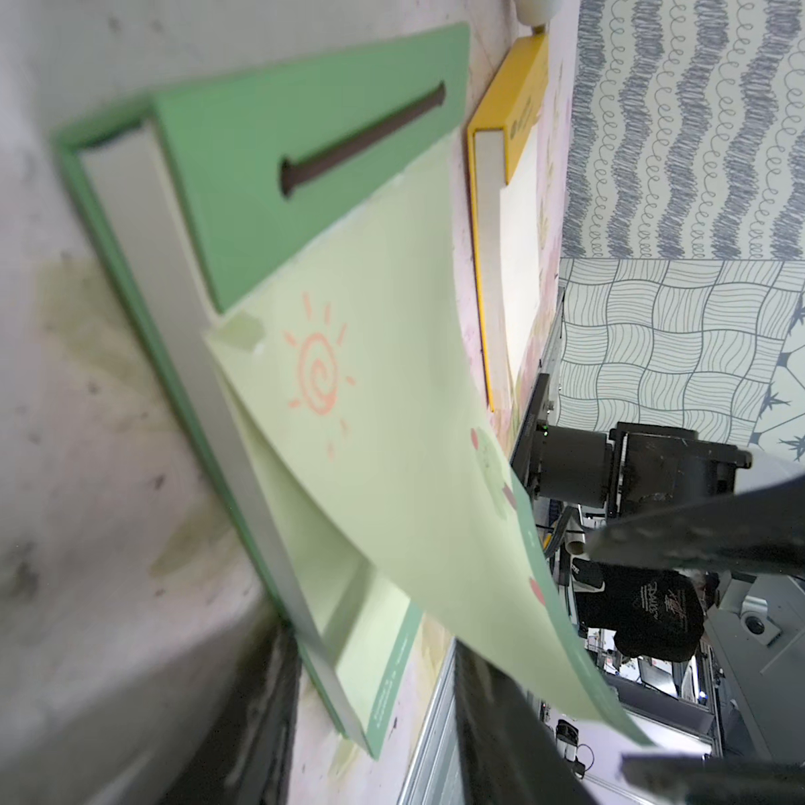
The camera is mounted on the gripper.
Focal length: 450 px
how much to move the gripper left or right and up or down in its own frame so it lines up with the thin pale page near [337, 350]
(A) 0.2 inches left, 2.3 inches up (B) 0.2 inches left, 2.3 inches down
(A) 0.2 inches left, 2.3 inches up
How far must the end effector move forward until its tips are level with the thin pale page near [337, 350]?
0.4 inches
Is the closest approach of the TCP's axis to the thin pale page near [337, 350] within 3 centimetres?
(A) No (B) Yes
(A) No
